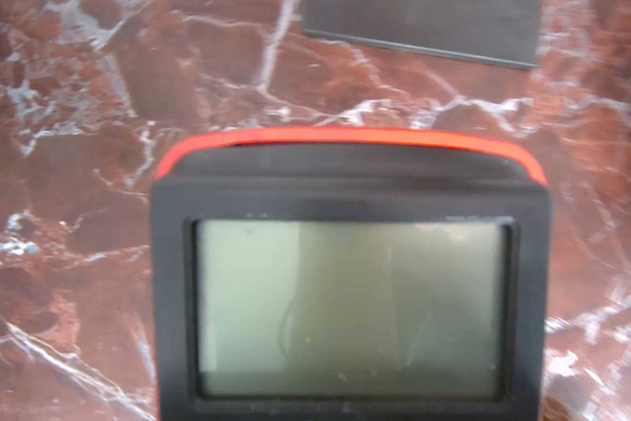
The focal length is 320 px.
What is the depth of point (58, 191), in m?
0.162
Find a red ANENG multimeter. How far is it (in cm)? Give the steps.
Position in the image: (348, 197)
Endpoints: (155, 331), (544, 331)
Size in pixels = 544 - 155 = 389 px
True size: about 7.7 cm
Distance from the camera = focal length * true size / size in pixels = 320 * 7.7 / 389 = 6.3 cm
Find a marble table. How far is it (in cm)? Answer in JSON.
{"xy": [41, 257], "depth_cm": 16.2}
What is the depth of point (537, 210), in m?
0.065
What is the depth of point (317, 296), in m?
0.065
